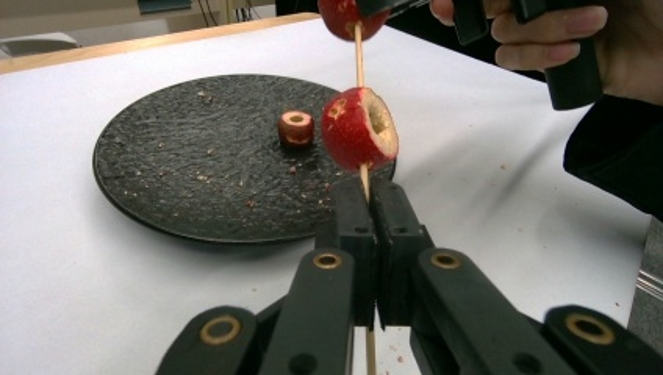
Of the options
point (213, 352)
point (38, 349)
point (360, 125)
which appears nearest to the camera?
point (213, 352)

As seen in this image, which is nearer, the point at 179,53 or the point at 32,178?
the point at 32,178

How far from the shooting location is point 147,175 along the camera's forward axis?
21.6 centimetres

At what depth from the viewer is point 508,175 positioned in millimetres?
287

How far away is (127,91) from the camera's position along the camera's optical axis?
1.053 feet

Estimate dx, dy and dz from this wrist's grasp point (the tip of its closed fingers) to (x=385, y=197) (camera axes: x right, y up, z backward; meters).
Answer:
(0.005, 0.005, 0.018)

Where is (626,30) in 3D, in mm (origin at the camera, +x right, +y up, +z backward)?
(156, 83, -179)

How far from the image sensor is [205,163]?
9.43 inches

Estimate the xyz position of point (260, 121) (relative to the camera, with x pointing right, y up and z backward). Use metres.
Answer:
(-0.061, 0.057, -0.289)

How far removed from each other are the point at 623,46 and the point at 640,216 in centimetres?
15.3

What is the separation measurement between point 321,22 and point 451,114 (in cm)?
30.8

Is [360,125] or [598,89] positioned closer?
[360,125]

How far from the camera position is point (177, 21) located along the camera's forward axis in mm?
1355

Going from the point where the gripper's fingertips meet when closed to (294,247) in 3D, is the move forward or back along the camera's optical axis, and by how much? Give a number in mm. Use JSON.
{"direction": "forward", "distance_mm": 93}

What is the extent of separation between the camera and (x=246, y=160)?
0.25 metres

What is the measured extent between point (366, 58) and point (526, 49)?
296 millimetres

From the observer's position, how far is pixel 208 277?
185mm

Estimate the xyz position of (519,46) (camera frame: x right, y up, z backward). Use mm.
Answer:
(104, 78, -186)

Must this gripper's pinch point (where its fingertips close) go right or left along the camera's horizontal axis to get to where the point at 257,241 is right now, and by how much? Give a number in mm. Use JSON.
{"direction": "left", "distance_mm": 49}

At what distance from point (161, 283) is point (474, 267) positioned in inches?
6.52

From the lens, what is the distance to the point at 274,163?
0.25 meters

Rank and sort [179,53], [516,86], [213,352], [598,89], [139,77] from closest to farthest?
[213,352] → [598,89] → [139,77] → [179,53] → [516,86]

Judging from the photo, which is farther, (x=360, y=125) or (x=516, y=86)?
(x=516, y=86)

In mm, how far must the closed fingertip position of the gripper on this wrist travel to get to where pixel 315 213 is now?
97

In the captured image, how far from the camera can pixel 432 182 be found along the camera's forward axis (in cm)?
27.0

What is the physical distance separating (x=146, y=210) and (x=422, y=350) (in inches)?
6.70
